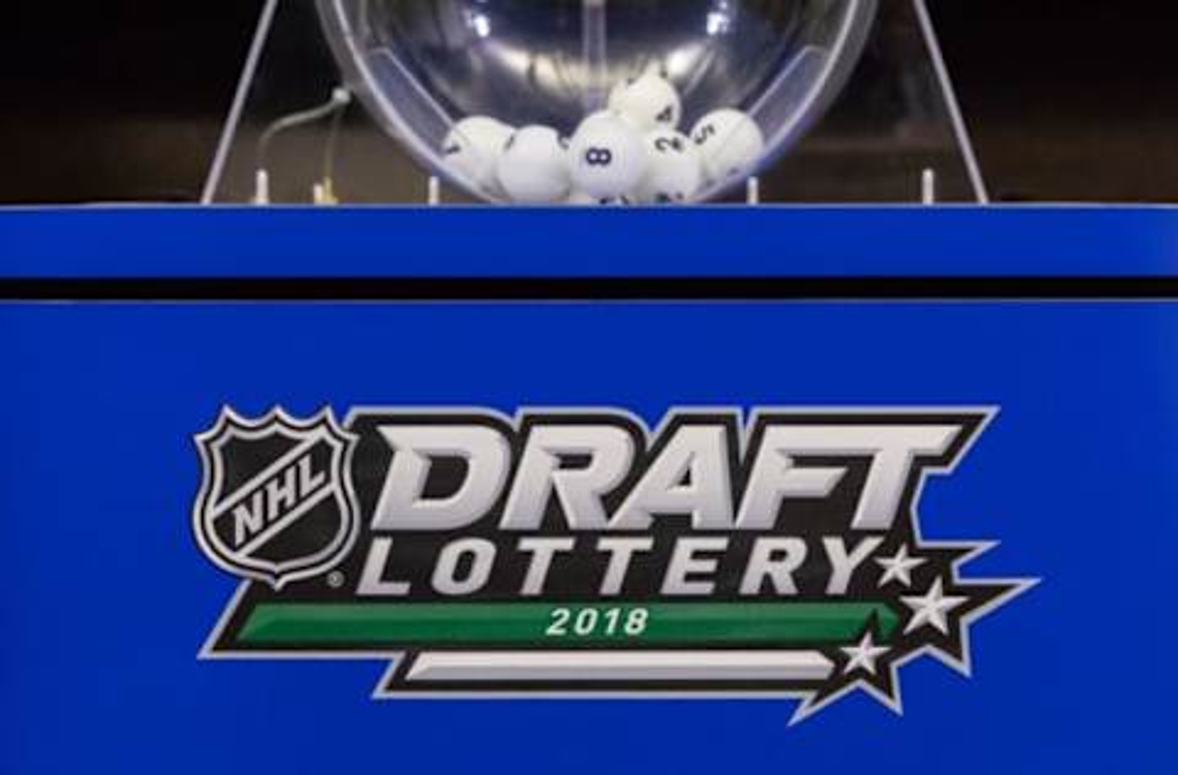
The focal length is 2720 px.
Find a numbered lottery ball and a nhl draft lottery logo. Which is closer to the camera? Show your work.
Numbered lottery ball: pixel (607, 155), depth: about 131.4 cm
Nhl draft lottery logo: pixel (600, 550), depth: about 119.3 cm
Comparison: 119.3 < 131.4
Closer: nhl draft lottery logo
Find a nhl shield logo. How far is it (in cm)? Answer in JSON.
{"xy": [276, 496], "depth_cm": 119.2}
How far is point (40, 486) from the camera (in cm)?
120.5
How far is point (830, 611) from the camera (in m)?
1.191
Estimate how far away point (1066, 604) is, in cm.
119.6
